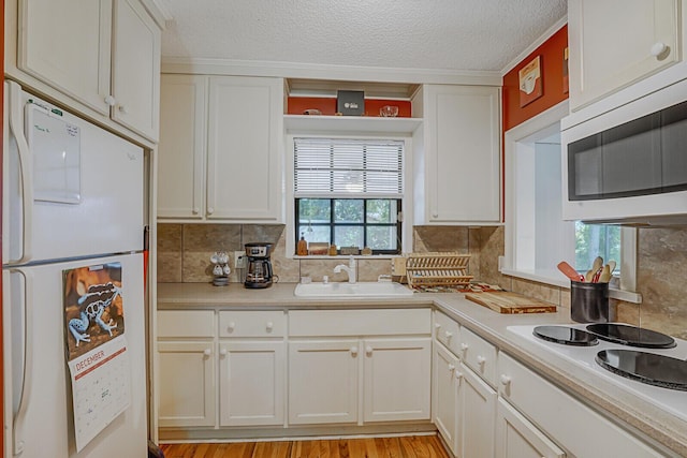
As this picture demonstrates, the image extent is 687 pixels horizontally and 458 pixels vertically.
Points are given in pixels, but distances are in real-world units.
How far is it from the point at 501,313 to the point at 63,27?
209cm

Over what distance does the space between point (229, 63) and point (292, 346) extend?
1.88m

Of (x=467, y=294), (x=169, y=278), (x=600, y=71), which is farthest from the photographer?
(x=169, y=278)

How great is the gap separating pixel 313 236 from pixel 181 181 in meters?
1.04

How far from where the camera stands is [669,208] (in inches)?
36.3

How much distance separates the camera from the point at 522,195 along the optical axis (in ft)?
7.84

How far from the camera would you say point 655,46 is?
1.00 metres

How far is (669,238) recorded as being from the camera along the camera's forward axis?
134 centimetres

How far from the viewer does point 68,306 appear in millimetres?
1089

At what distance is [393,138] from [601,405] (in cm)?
225

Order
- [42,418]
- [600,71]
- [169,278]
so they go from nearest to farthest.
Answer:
[42,418] → [600,71] → [169,278]

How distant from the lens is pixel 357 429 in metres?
2.22

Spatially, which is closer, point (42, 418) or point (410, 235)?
point (42, 418)

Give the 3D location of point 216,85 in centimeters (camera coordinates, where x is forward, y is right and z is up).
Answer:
(233, -85, 96)

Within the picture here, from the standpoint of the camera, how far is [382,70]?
2406 mm

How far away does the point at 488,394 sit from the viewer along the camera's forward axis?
1.50 m

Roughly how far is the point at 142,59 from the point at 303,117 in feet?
3.50

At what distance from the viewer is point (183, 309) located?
2.06m

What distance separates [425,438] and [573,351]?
139 centimetres

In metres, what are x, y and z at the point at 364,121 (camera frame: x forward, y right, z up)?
(2.55, 0.15, 0.78)

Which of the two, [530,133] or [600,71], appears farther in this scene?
[530,133]

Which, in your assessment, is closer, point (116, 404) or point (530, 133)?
point (116, 404)

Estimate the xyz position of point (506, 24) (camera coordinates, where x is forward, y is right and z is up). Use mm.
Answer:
(1896, 882, 1112)
